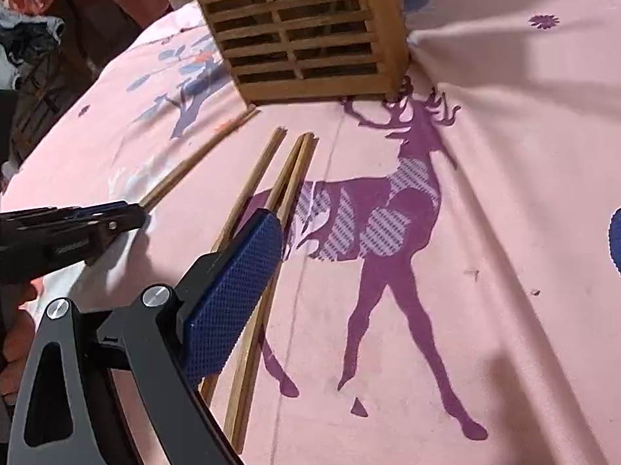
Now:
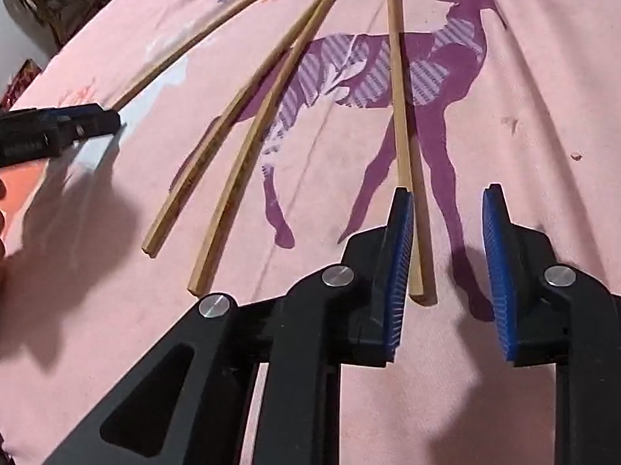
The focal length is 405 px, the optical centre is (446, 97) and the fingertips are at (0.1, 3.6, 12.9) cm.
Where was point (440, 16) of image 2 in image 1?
[392, 157]
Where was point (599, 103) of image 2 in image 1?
[550, 237]
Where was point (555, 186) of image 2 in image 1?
[519, 325]
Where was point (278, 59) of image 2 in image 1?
[244, 208]
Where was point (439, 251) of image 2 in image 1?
[425, 390]
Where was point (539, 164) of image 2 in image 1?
[503, 308]
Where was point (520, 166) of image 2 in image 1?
[487, 311]
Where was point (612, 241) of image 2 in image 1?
[575, 361]
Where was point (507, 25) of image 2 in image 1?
[456, 164]
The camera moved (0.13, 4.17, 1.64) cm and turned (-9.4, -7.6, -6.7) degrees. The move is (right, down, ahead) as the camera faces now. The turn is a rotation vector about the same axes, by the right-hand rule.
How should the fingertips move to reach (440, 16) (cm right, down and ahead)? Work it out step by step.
Match in image 1: (392, 157)
Lens distortion: small
Corrected for the turn = (392, 157) rotated by (9.4, 7.6, 6.7) degrees = (444, 86)
Parallax in y = 86 − 16 = 70 px
Pixels from centre = 86 − 97 = -11 px
Depth = (focal length × move down − pixels from centre × move ahead) ÷ parallax = (405 × 4.17 − (-11) × 1.64) ÷ 70 = (1688.85 − (-18.04)) ÷ 70 = 1706.89 ÷ 70 = 24.4 cm
Right of the camera = (x − centre x) × depth ÷ focal length = (440 − 446) × 24.4 ÷ 405 = -0.4 cm
Down from the camera = (y − centre y) × depth ÷ focal length = (16 − 97) × 24.4 ÷ 405 = -4.9 cm
From the fingertips = (right, down, depth) − fingertips = (-0.4, -4.9, 24.4) − (0.1, 3.6, 12.9) = (-0.5, -8.5, 11.5) cm
Between the fingers? no
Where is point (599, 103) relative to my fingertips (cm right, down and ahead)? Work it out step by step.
Match in image 1: (550, 237)
Lens distortion: too large to triangulate
Estimated depth ≈ 16.7 cm
Right of the camera ≈ 6.6 cm
Down from the camera ≈ 0.3 cm
From the fingertips = (right, down, depth) − fingertips = (6.6, 0.3, 16.7) − (0.1, 3.6, 12.9) = (6.5, -3.3, 3.8) cm
Between the fingers? no
